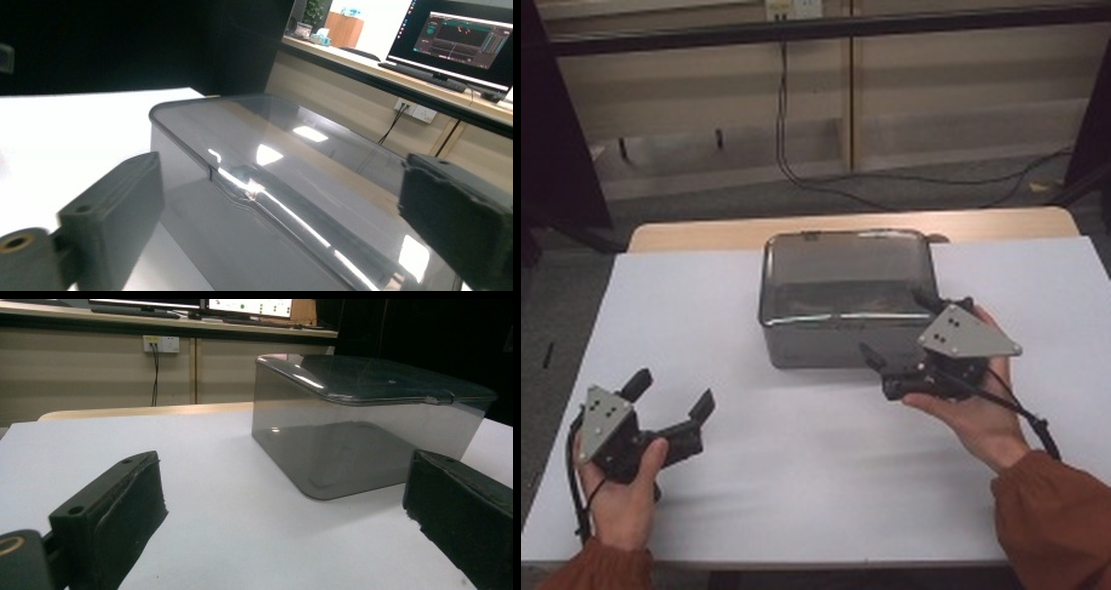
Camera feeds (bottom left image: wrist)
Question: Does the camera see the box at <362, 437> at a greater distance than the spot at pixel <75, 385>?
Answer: No

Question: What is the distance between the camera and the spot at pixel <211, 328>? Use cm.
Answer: About 126.8 cm

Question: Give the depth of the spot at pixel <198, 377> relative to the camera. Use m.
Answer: About 1.496 m

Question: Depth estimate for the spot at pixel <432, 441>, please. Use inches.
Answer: About 10.6 in

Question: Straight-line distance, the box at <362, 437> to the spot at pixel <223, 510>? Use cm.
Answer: About 13.4 cm

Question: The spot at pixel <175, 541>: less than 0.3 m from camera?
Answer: Yes

